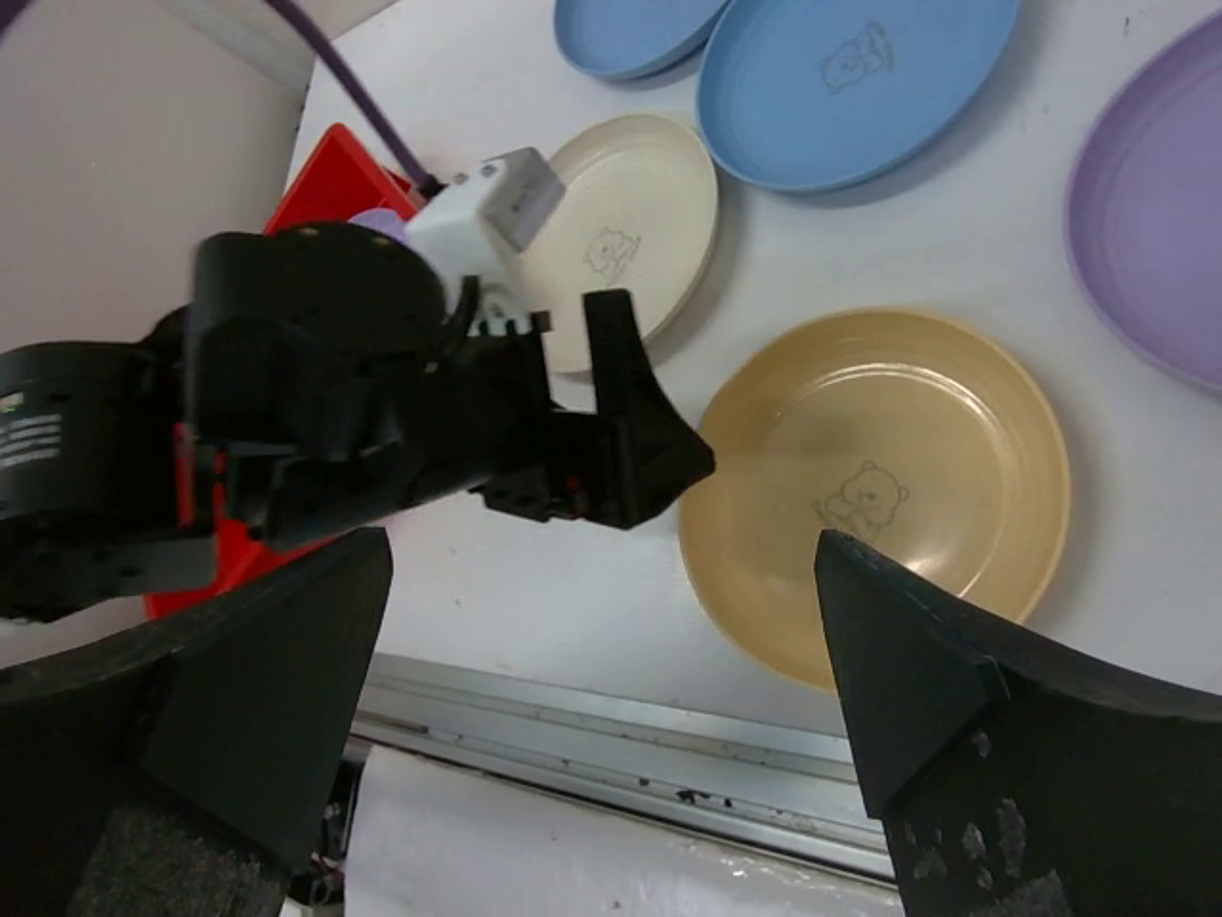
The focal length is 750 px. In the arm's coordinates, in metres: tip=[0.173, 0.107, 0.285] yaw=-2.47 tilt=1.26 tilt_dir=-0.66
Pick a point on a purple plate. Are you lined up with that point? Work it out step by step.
Purple plate: at (1142, 205)
Going straight down, the gripper lands at: (949, 634)
Error right in the image ≈ 0.112 m
Error up in the image ≈ 0.194 m
Image right, in the arm's axes = (cos(yaw), sin(yaw)) = (cos(-2.47), sin(-2.47)) = (-0.783, -0.622)
Image up, in the arm's axes = (-sin(yaw), cos(yaw)) = (0.622, -0.783)
Move = error right × image right + error up × image up = 0.112 × (-0.783, -0.622) + 0.194 × (0.622, -0.783) = (0.033, -0.222) m
New position = tip + move = (0.173, 0.107) + (0.033, -0.222) = (0.206, -0.115) m
Length of the move = √(0.033² + (-0.222)²) = 0.224 m
Lined up (within 0.02 m)? 0.224 ≥ 0.02, so no
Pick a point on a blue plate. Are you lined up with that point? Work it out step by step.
Blue plate: at (821, 94)
Going straight down, the gripper lands at: (949, 634)
Error right in the image ≈ -0.035 m
Error up in the image ≈ 0.335 m
Image right, in the arm's axes = (cos(yaw), sin(yaw)) = (cos(-2.47), sin(-2.47)) = (-0.783, -0.622)
Image up, in the arm's axes = (-sin(yaw), cos(yaw)) = (0.622, -0.783)
Move = error right × image right + error up × image up = -0.035 × (-0.783, -0.622) + 0.335 × (0.622, -0.783) = (0.236, -0.241) m
New position = tip + move = (0.173, 0.107) + (0.236, -0.241) = (0.409, -0.134) m
Length of the move = √(0.236² + (-0.241)²) = 0.337 m
Lined up (within 0.02 m)? 0.337 ≥ 0.02, so no
